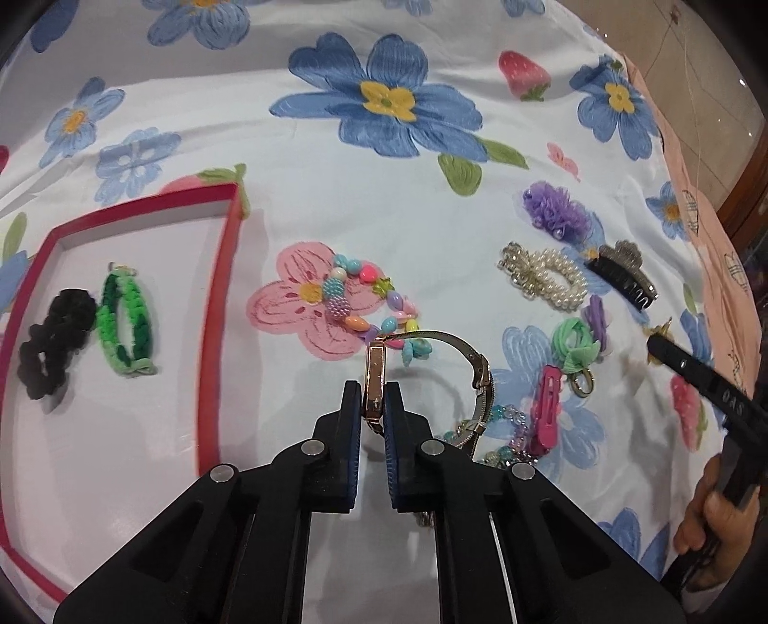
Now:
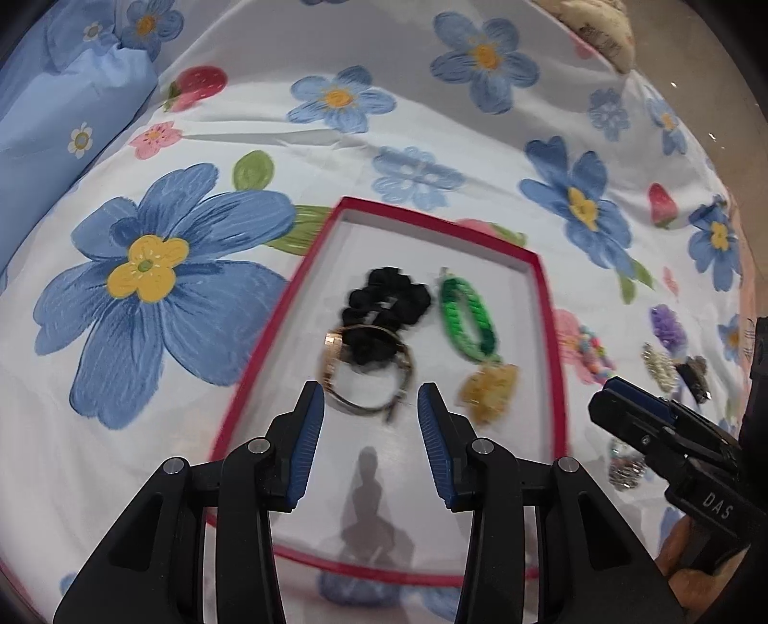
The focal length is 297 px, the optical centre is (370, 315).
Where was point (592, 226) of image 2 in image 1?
[405, 117]
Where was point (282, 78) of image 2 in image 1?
[40, 128]
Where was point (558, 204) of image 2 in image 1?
[340, 107]
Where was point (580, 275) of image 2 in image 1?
[351, 180]
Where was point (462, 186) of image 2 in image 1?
[178, 146]
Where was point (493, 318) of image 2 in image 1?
[162, 302]
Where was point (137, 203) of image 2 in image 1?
out of view
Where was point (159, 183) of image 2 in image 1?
out of view
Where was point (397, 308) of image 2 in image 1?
[57, 338]
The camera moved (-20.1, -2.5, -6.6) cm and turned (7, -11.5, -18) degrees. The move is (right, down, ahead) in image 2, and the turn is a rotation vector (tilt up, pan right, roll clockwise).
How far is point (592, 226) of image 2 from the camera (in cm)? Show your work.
Same point in image 1: (405, 117)
Lens distortion: too large to triangulate
Depth ~ 37.8 cm
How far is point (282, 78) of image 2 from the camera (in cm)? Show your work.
Same point in image 1: (40, 128)
Lens distortion: too large to triangulate
Depth ~ 31.8 cm
